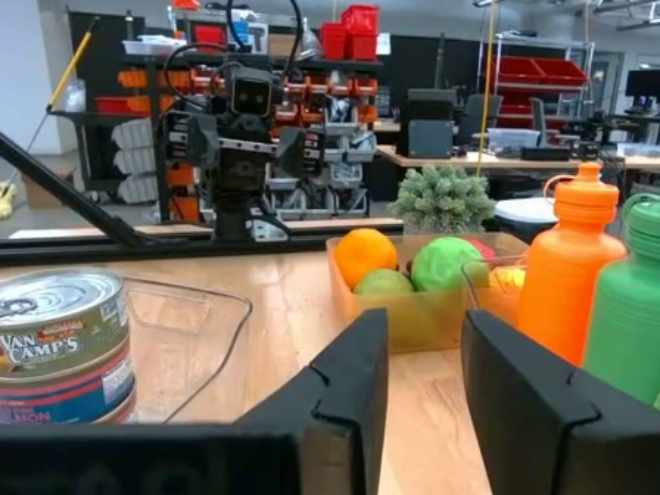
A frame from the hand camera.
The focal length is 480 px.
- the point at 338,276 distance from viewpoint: 48.8 centimeters
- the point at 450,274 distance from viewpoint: 44.4 centimeters
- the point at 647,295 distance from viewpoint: 27.2 centimeters
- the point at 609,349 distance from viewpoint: 29.5 centimeters
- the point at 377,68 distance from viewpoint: 223.7 centimeters
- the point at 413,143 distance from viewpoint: 232.4 centimeters
